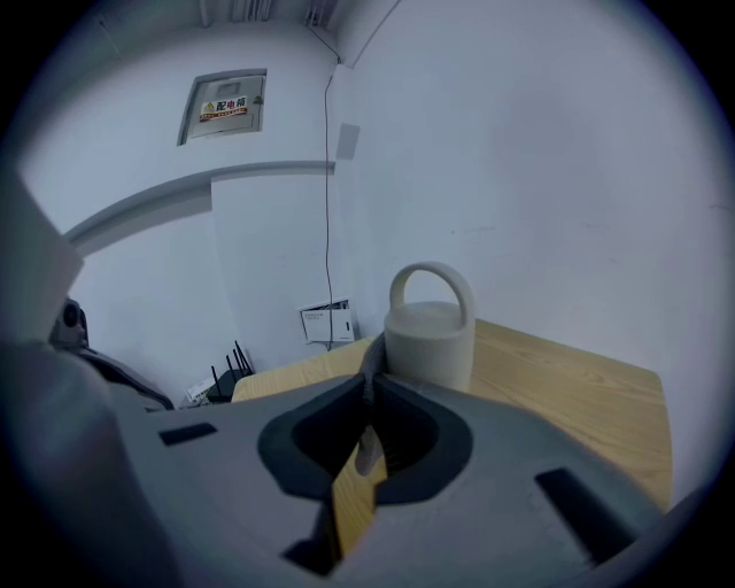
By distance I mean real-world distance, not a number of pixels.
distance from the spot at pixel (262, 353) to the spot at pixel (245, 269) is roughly 48 centimeters
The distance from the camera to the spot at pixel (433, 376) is 10 centimeters.
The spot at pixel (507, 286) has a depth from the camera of 35 centimeters.
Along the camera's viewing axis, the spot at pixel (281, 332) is 90 centimeters out.
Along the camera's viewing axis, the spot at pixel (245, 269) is 76 centimeters out.
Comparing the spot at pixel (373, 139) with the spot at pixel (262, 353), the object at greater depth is the spot at pixel (262, 353).
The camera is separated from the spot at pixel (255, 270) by 79 centimeters.
